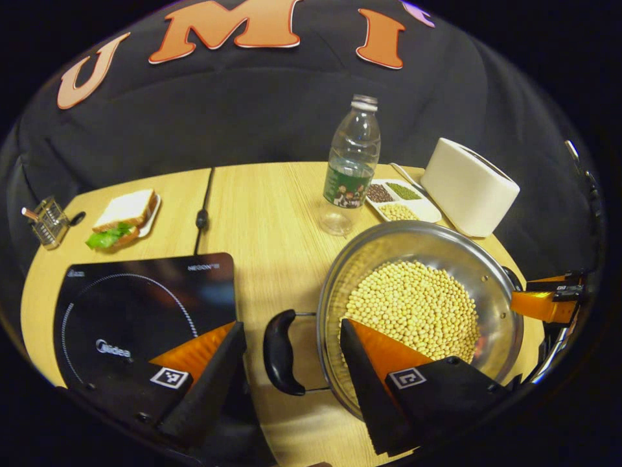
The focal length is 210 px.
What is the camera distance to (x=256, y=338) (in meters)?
0.150

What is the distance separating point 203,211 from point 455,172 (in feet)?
1.399

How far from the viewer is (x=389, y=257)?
8.31 inches

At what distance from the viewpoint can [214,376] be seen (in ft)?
0.212

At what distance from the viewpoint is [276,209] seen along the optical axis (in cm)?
27.6

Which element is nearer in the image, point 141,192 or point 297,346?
point 297,346

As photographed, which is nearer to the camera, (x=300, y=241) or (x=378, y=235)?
(x=378, y=235)

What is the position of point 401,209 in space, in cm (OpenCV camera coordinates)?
(14.2, -4.3, 29.8)

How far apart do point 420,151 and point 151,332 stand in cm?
63.0

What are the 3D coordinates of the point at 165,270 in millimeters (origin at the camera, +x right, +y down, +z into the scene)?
(-124, 37, 141)

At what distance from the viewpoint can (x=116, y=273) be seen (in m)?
0.123

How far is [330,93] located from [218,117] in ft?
0.735

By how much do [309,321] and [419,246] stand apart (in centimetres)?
15.1

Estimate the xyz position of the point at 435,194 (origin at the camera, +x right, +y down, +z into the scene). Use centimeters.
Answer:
(25.5, -8.9, 35.3)

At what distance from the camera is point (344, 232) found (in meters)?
0.249

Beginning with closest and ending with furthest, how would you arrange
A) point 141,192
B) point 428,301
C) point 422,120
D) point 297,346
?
point 297,346 < point 428,301 < point 141,192 < point 422,120

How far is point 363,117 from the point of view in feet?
0.500

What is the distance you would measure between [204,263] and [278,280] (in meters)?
0.075

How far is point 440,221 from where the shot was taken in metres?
0.332

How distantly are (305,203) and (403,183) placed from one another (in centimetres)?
21.5

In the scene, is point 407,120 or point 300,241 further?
point 407,120

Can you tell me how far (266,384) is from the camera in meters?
0.121

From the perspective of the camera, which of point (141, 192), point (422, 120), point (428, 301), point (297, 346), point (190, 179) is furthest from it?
point (422, 120)
